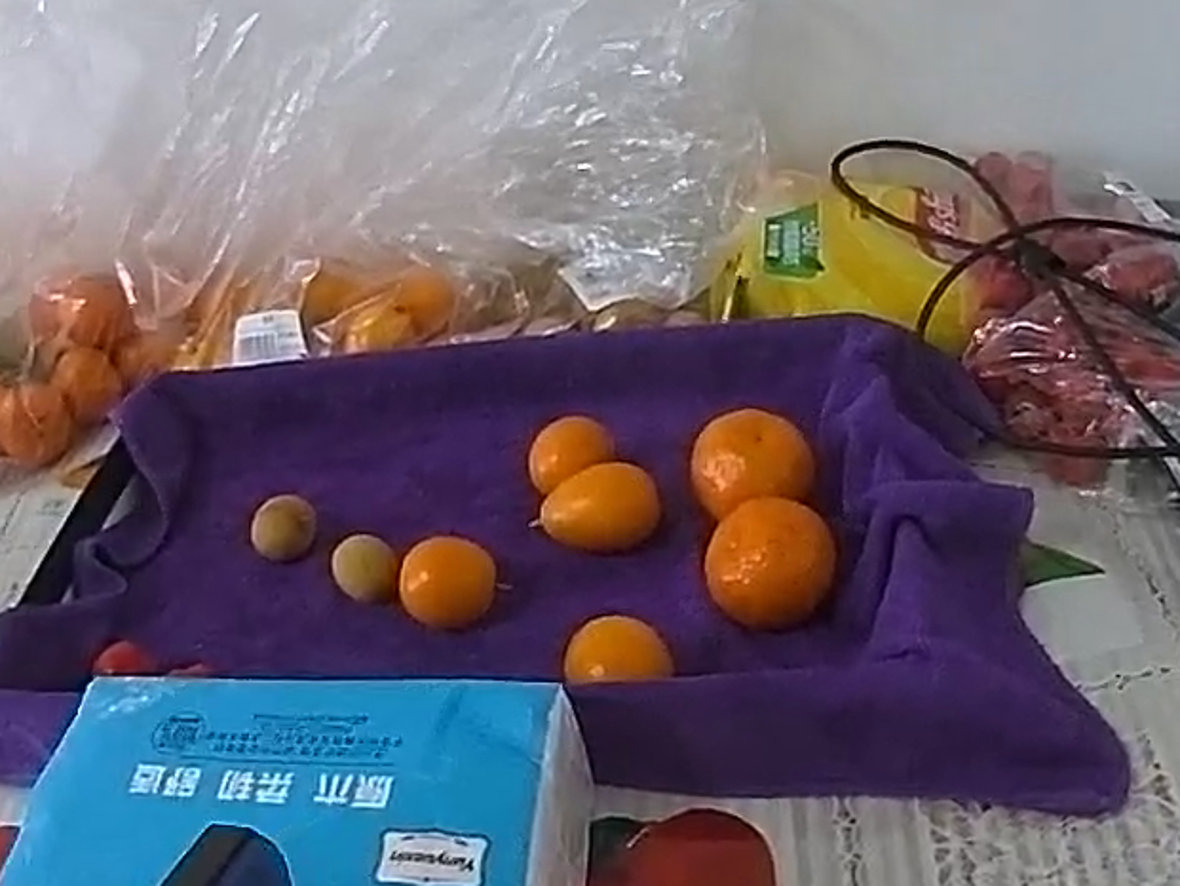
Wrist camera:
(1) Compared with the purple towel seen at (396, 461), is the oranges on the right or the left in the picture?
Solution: right
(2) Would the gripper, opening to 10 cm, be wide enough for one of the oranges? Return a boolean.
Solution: true
